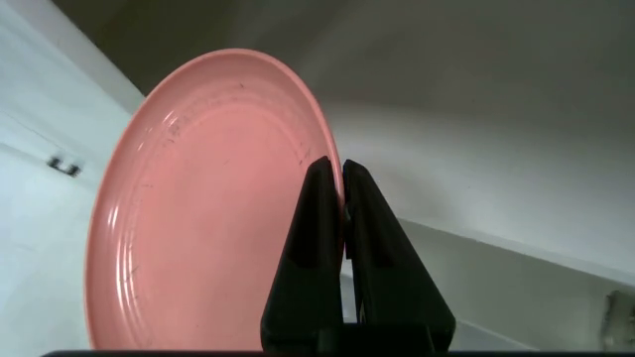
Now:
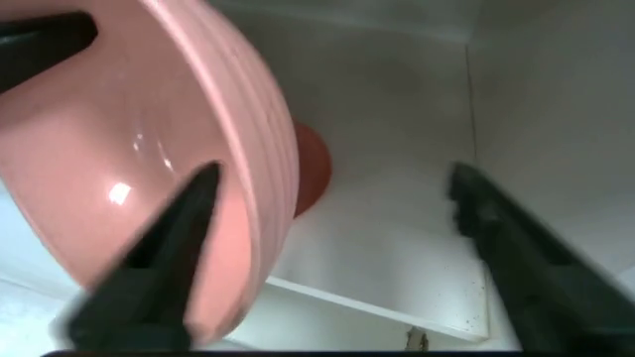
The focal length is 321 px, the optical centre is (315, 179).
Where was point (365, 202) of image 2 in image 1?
[534, 104]
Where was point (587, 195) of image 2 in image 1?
out of view
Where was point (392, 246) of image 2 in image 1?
[589, 166]
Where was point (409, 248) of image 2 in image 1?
[623, 168]
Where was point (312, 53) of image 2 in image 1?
out of view
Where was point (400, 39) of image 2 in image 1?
out of view
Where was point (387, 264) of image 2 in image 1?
[581, 193]
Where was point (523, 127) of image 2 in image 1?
out of view
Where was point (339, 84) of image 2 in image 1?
out of view
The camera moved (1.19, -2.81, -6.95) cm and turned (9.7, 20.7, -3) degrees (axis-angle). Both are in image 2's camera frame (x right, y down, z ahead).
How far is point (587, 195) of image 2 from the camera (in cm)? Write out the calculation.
Match in image 1: out of view, so can't triangulate
Depth ≈ 18.4 cm
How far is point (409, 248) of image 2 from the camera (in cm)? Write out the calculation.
Match in image 1: (623, 168)
Lens distortion: too large to triangulate
Depth ≈ 28.8 cm
